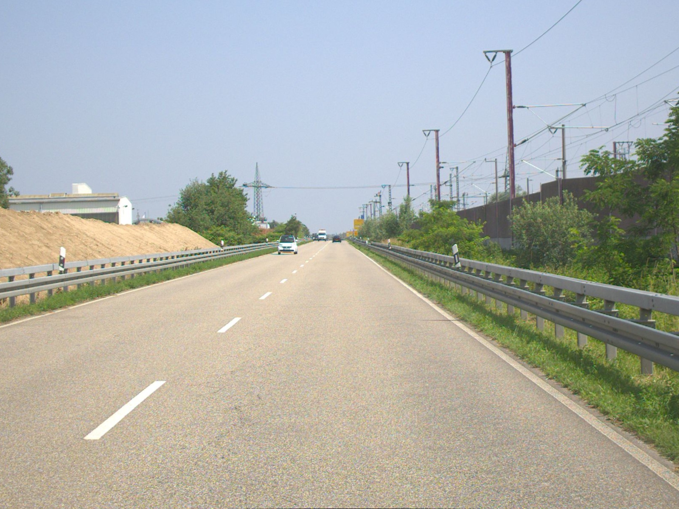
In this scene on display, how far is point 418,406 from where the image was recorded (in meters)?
13.0

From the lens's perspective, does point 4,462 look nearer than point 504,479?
No

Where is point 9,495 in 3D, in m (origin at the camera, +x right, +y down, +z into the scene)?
(-1.92, 1.39, 8.48)

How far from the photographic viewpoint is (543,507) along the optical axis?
8.17 m

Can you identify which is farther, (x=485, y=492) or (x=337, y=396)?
(x=337, y=396)

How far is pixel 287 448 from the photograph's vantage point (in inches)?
408

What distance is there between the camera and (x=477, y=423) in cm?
1177

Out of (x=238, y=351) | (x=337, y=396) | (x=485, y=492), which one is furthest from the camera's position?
(x=238, y=351)

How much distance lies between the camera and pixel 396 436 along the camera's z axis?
36.1ft

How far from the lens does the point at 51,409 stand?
12.6m

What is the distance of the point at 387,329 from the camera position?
75.8ft

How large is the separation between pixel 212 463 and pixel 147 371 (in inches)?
256

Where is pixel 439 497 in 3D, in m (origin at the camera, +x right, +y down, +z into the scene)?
(0.59, 1.42, 8.52)

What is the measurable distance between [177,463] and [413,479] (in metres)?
1.61

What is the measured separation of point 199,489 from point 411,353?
32.5ft

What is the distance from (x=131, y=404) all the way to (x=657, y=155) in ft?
61.4

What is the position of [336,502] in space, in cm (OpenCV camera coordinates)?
(-1, 141, 831)

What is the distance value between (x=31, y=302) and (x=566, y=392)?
19.1 metres

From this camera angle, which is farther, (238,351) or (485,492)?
(238,351)

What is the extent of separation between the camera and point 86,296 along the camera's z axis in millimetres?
32932

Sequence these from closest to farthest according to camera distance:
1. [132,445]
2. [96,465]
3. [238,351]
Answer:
[96,465]
[132,445]
[238,351]

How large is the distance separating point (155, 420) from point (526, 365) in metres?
6.26

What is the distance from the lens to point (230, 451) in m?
10.2
